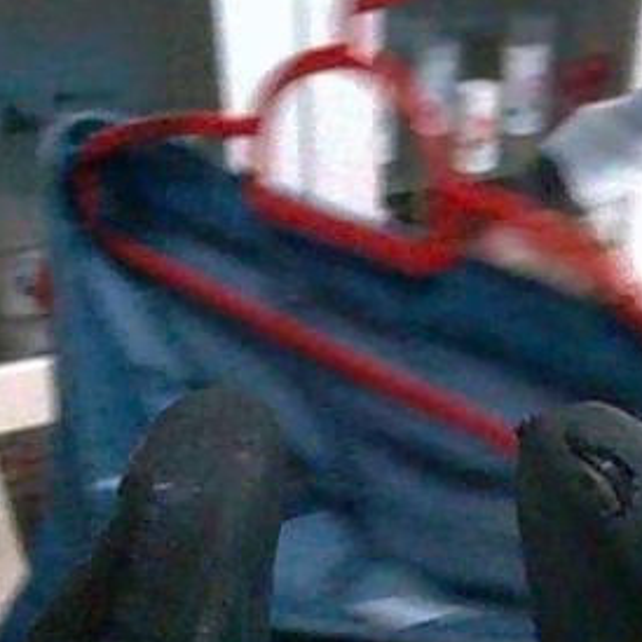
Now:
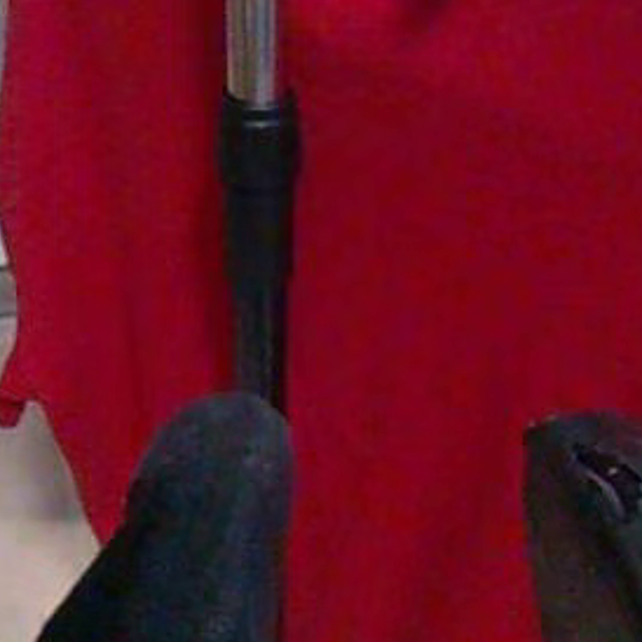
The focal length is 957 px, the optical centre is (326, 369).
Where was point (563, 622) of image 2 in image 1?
on the gripper
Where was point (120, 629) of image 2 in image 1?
on the gripper
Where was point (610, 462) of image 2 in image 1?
on the gripper
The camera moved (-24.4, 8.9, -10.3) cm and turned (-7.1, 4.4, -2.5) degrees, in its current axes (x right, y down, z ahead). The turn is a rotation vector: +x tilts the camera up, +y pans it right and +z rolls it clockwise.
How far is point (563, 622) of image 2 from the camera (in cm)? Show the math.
In image 1: it moves with the camera, so can't triangulate
Depth ~ 8.4 cm
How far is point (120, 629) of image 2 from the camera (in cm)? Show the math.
In image 1: it moves with the camera, so can't triangulate
Depth ~ 6.5 cm
